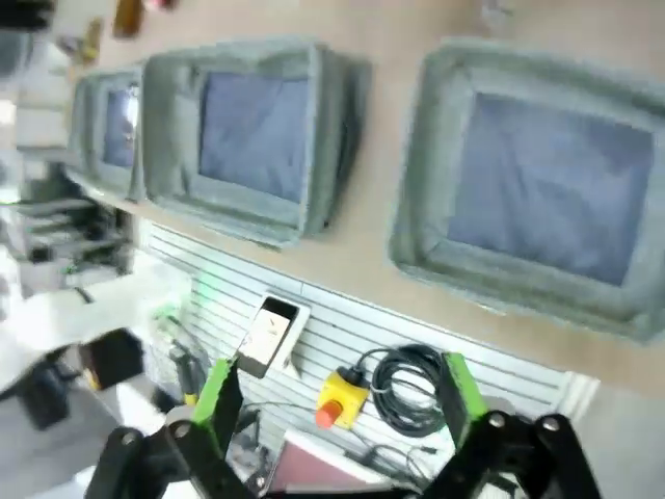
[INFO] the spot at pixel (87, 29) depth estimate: 1.766 meters
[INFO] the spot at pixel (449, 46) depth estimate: 0.278 meters
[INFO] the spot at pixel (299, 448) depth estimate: 0.684 meters
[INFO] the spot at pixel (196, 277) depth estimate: 0.810 meters
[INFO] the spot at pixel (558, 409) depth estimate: 0.473 meters
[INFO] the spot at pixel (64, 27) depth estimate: 2.368 meters
